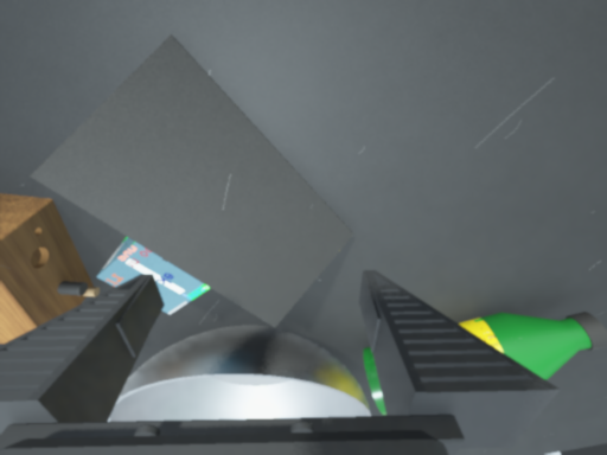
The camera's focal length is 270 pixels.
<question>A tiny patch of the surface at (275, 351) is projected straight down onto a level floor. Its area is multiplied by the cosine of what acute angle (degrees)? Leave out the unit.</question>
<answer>69</answer>
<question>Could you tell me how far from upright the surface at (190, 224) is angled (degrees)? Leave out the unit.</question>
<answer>59</answer>
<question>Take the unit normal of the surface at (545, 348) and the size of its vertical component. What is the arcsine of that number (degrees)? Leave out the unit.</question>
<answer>32</answer>
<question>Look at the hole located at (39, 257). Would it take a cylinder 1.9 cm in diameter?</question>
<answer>no</answer>
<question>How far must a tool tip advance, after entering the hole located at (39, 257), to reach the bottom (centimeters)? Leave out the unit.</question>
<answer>0.4</answer>
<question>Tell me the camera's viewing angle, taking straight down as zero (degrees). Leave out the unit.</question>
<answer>38</answer>
